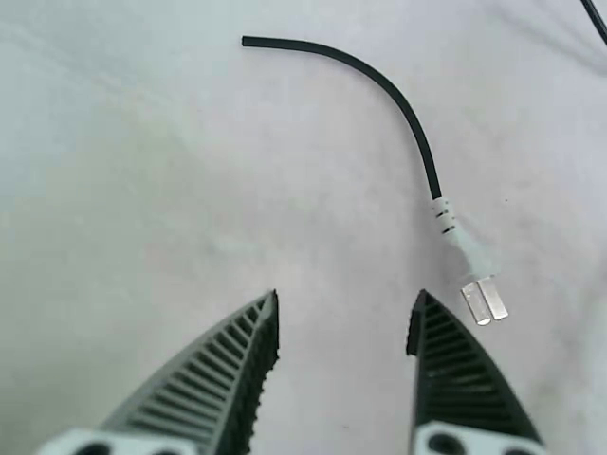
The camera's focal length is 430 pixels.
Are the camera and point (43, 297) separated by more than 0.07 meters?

Yes.

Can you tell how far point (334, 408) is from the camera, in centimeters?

17.3 centimeters.

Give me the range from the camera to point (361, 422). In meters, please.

0.172 meters.

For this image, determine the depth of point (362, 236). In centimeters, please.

18.3 centimeters.

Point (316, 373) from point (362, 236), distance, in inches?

2.4 inches.

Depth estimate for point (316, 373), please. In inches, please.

6.9 inches.

